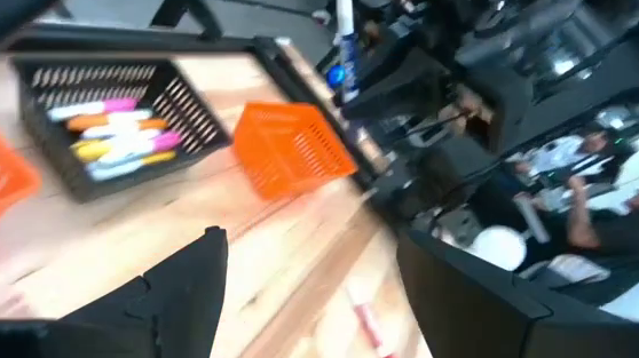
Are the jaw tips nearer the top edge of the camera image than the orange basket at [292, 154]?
No.
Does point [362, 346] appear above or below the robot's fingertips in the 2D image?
Below.
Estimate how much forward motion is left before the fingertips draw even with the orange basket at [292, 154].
0.409 m.
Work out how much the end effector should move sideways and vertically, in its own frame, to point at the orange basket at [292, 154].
Right: 0.002 m; down: 0.086 m.
